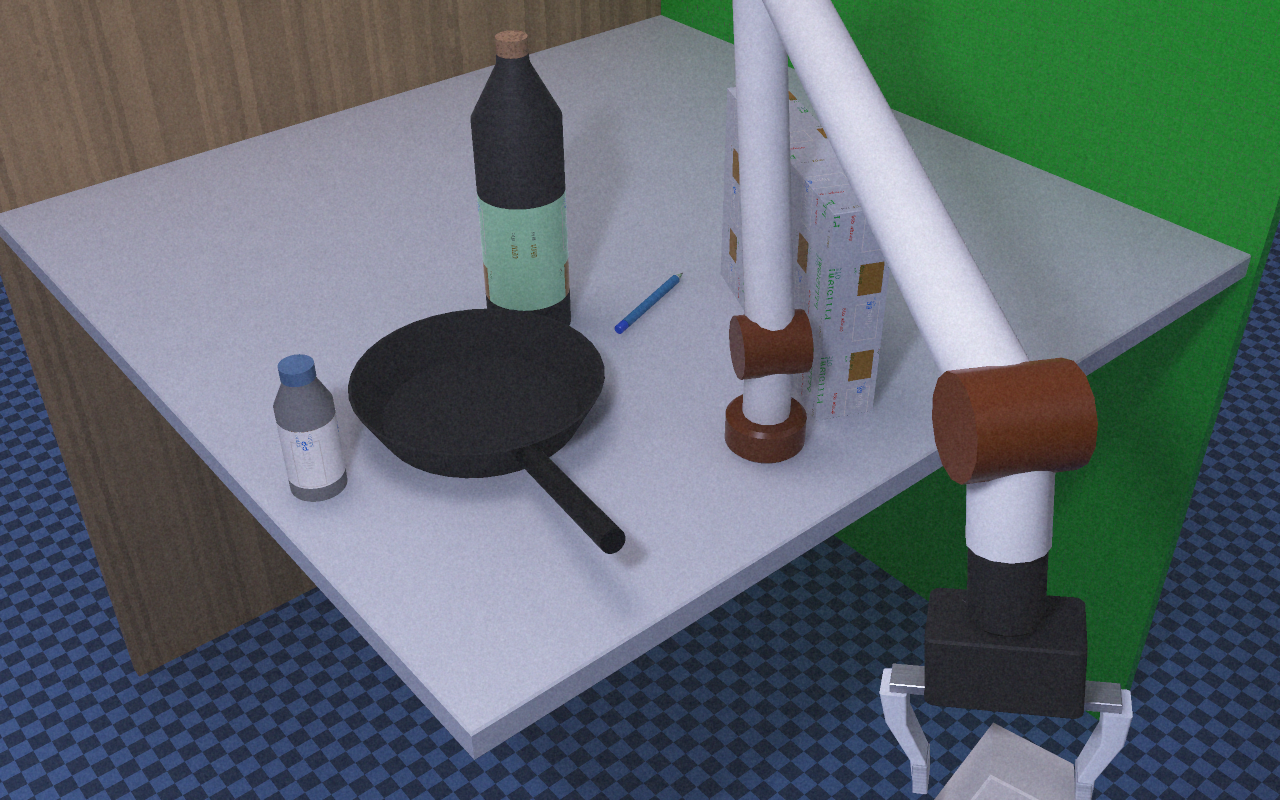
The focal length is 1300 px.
I'd like the distance from the camera to the pen at (x=647, y=303). Report lengths in meters.
Answer:
About 1.40m
I'd like the distance from the camera to the spot at (x=429, y=634). Report lengths in meters.
Answer:
About 1.02m
I'd like the distance from the camera to the pan at (x=486, y=400). Report lengths in meters.
Answer:
About 1.26m
I'd like the distance from the camera to the bottle at (x=521, y=186). Report lengths in meters.
Answer:
About 1.25m
